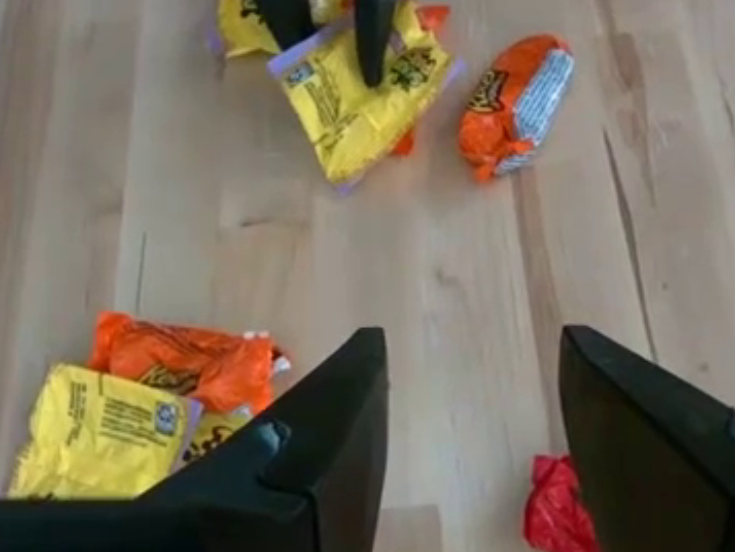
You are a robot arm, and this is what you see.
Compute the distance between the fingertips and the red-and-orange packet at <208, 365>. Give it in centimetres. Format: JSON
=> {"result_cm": 17.5}
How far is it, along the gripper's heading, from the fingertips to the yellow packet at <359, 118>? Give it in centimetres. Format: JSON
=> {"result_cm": 19.1}
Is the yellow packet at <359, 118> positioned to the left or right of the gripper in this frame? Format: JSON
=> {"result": "left"}
